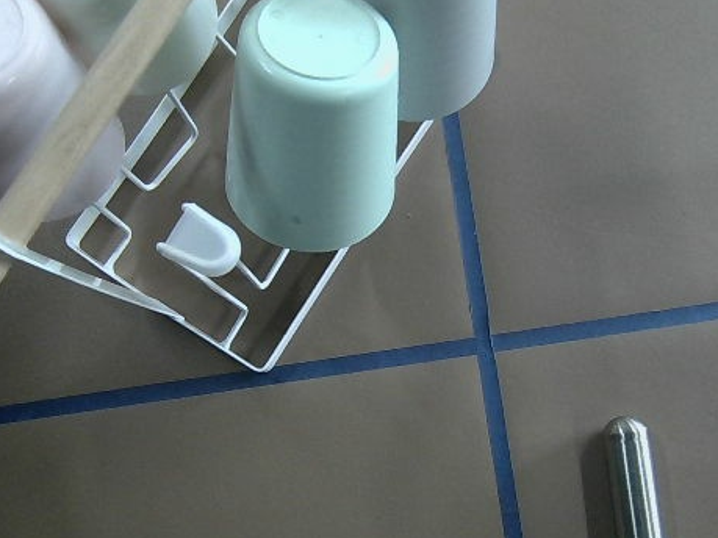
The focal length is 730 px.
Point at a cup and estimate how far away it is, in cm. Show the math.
Pixel: (310, 164)
Opposite edges: (230, 114), (396, 123)
Size in pixels = √((396 - 230)² + (123 - 114)²) = 166 px
Actual size ≈ 6.2 cm
Distance from the camera = focal length · actual size / size in pixels = 730 · 6.2 / 166 = 27.3 cm
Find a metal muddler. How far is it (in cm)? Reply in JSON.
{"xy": [626, 437], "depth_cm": 38.4}
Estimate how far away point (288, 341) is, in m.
0.401
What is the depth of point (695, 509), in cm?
40.0
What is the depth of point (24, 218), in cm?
23.4
